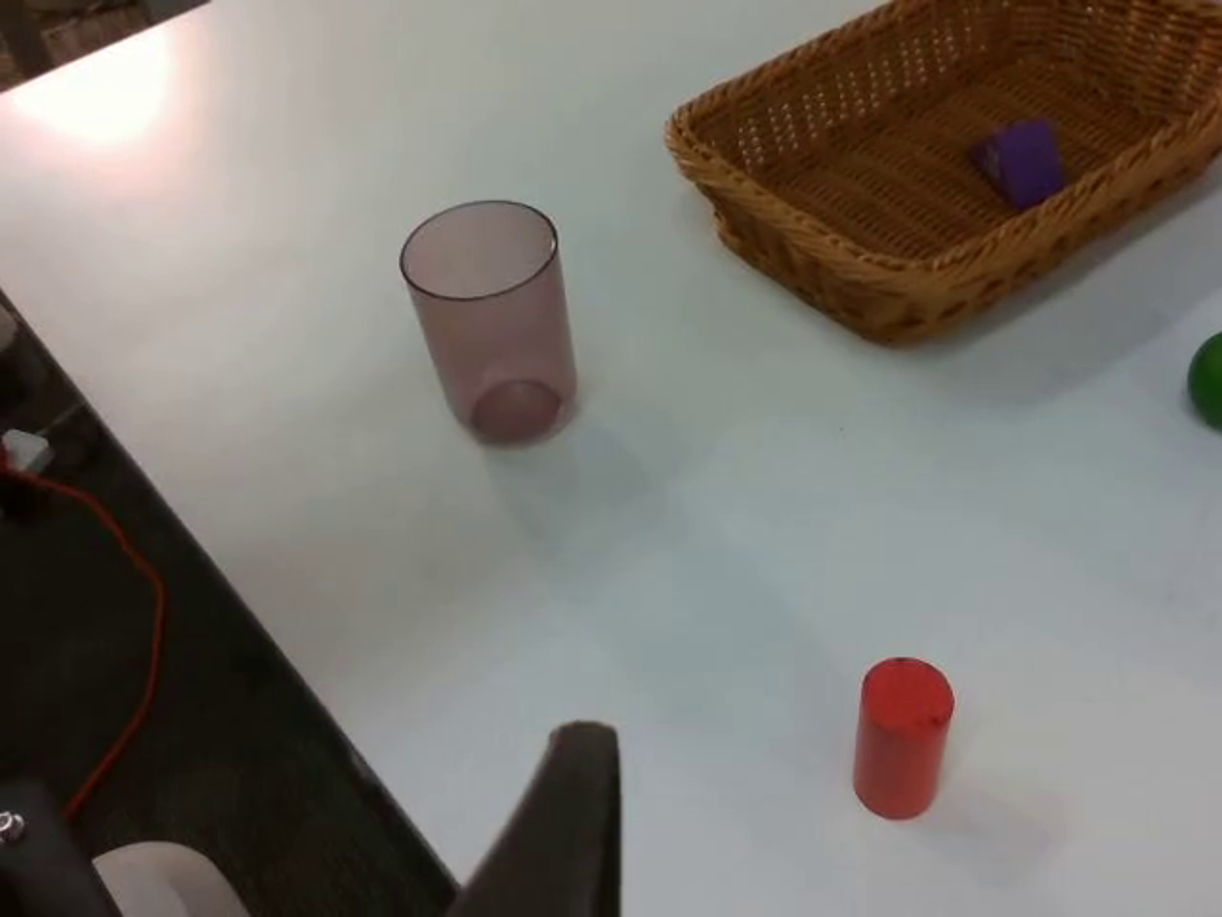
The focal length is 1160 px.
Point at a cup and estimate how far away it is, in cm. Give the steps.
Location: (487, 316)
Edges: (472, 203), (505, 446)
Size in the image = sqrt((505 - 472)**2 + (446 - 203)**2) = 245 px
Actual size ~ 11.2 cm
Distance = focal length * actual size / size in the image = 1160 * 11.2 / 245 = 53.0 cm
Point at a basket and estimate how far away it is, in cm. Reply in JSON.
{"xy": [841, 268], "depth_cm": 52.1}
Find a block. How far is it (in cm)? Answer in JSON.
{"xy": [1022, 161], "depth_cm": 61.2}
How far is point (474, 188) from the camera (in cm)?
70.2
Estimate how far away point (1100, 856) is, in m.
0.395
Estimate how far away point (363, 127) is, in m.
0.761
